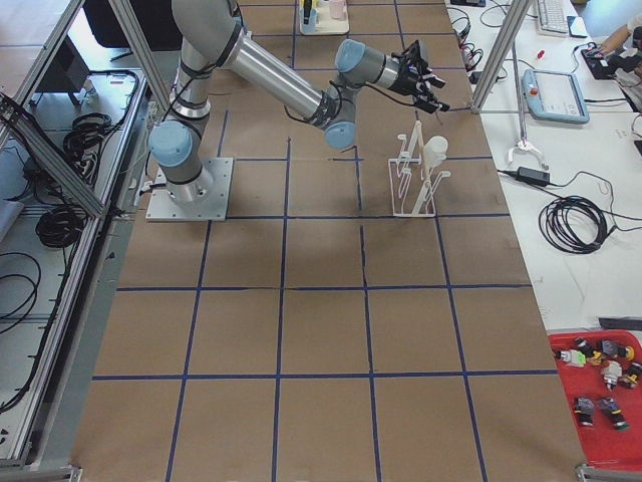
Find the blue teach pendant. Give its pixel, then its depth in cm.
(546, 94), 151.9 cm
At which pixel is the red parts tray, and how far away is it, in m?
(601, 370), 0.999 m
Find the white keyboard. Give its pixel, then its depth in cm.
(553, 21), 176.4 cm
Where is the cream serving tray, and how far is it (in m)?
(327, 24), 1.687 m
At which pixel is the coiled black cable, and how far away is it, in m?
(554, 224), 1.241 m
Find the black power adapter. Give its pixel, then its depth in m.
(532, 175), 1.328 m
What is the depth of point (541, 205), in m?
1.29
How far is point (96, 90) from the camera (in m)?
2.43
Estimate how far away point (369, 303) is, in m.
1.04
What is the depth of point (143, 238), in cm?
114.8
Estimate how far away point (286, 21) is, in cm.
170.5
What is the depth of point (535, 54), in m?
1.69
